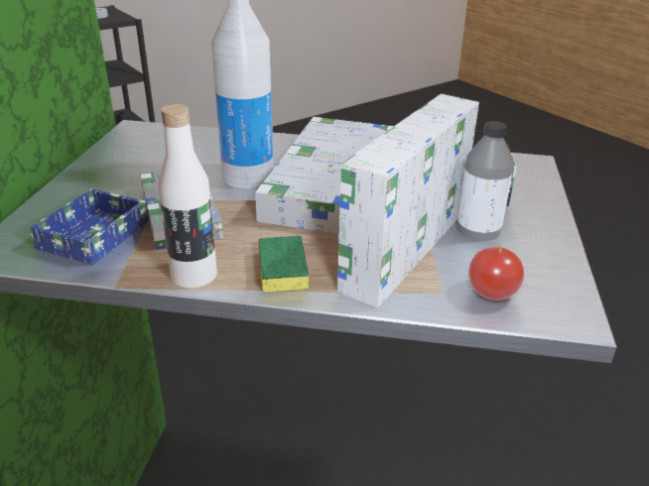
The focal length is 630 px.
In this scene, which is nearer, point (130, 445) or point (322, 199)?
point (322, 199)

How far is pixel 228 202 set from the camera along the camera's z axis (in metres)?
1.01

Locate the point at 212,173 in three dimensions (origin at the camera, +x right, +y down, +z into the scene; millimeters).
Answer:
(-193, -122, 1097)

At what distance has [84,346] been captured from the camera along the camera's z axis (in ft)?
4.25

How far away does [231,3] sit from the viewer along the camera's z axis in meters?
0.92

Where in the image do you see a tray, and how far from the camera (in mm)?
(88, 223), 944 mm

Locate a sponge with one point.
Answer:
[283,264]

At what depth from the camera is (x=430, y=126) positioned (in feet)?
2.66

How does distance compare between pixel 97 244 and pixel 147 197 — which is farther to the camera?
pixel 147 197

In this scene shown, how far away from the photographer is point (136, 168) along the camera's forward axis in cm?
110.9

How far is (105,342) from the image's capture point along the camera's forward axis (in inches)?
54.40

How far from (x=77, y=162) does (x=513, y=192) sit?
76.0cm

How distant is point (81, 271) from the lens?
84.9 cm

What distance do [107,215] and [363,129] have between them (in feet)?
1.53

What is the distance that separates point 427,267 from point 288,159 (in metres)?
0.31

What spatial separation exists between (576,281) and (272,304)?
1.338 ft

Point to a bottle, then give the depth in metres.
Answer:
(485, 185), 0.875 metres

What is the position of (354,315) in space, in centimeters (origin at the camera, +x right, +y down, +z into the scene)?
(3.7, 9.0, 77.8)

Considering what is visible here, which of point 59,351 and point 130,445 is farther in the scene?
point 130,445

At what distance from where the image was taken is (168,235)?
78.7 cm
